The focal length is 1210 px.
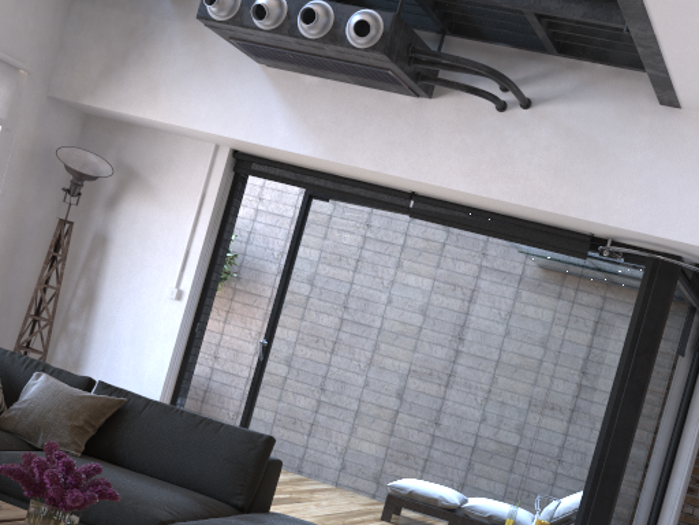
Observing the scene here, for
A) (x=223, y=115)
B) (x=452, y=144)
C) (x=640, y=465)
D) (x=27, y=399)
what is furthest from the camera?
(x=640, y=465)

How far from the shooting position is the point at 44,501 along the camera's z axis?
3864 millimetres

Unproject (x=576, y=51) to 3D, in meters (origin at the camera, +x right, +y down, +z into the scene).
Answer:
(1.10, -1.01, 5.84)

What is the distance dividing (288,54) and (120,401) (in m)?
1.86

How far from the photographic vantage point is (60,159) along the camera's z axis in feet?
22.4

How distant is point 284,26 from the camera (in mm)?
5663

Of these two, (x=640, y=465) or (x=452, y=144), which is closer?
(x=452, y=144)

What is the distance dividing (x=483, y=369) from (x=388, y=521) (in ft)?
3.40

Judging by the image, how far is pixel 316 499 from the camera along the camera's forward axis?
7.16 metres

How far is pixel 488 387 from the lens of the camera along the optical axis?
661 cm

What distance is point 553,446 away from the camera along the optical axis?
6293 mm

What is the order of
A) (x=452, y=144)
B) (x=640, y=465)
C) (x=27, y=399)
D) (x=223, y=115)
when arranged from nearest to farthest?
1. (x=27, y=399)
2. (x=452, y=144)
3. (x=223, y=115)
4. (x=640, y=465)

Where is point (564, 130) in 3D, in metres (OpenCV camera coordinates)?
(1.04, -0.64, 5.86)

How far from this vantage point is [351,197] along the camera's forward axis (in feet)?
22.0

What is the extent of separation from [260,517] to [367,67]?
215 centimetres

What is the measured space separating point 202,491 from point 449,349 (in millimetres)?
1955

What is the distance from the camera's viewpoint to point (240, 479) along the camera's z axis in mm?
5350

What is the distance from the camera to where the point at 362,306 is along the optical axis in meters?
7.25

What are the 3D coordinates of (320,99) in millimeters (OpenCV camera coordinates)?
(-150, -844, 6348)

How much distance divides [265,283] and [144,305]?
332 centimetres

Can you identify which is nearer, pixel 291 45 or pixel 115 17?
pixel 291 45

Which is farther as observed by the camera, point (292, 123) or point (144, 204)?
point (144, 204)

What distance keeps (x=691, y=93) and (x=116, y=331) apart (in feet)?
11.5
